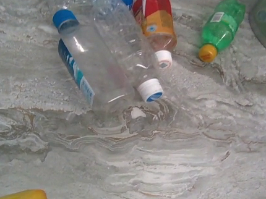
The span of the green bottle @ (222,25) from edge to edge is 6.1 cm.
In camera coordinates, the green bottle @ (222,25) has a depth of 43.8 cm.
